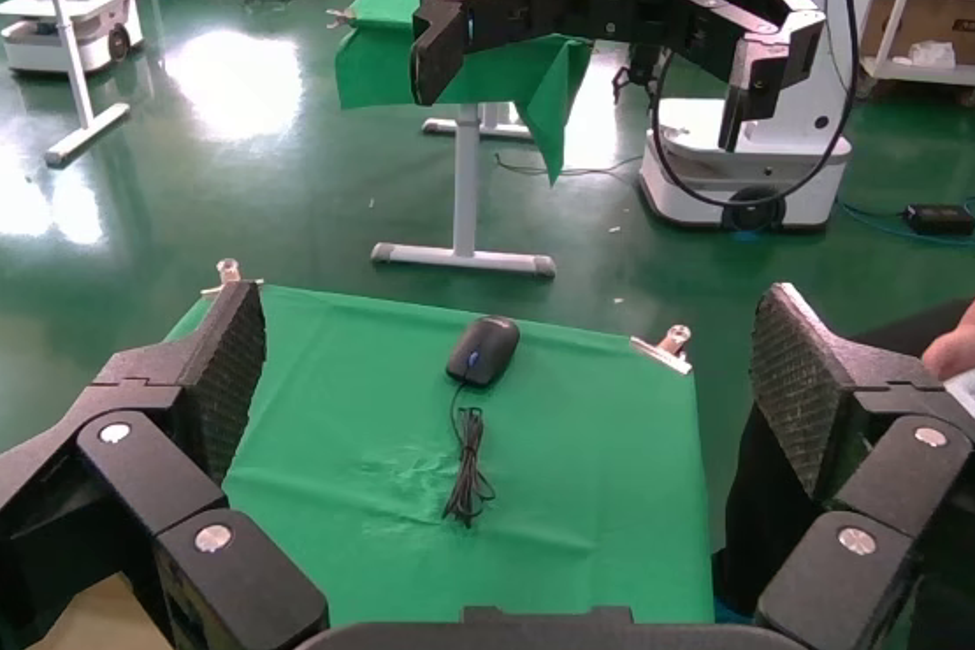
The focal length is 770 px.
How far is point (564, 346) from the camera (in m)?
0.864
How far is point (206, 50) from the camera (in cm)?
359.6
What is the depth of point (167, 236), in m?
2.264
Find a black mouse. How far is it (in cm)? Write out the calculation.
Position in the image: (483, 350)
Opposite edges: (458, 337), (508, 362)
Size in pixels = √((508 − 458)² + (362 − 337)²) = 56 px
True size ≈ 6.1 cm
Distance = focal length × true size ÷ size in pixels = 770 × 6.1 ÷ 56 = 83.9 cm
